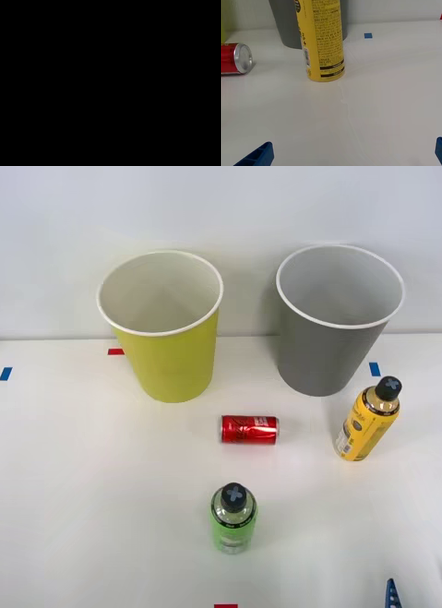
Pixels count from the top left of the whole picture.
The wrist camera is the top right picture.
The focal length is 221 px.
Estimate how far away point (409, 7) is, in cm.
60.4
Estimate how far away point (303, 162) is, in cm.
21.9
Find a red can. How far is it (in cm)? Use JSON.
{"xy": [235, 59], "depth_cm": 35.2}
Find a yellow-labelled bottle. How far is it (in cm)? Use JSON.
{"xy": [321, 9], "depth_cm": 28.7}
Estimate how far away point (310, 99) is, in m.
0.312
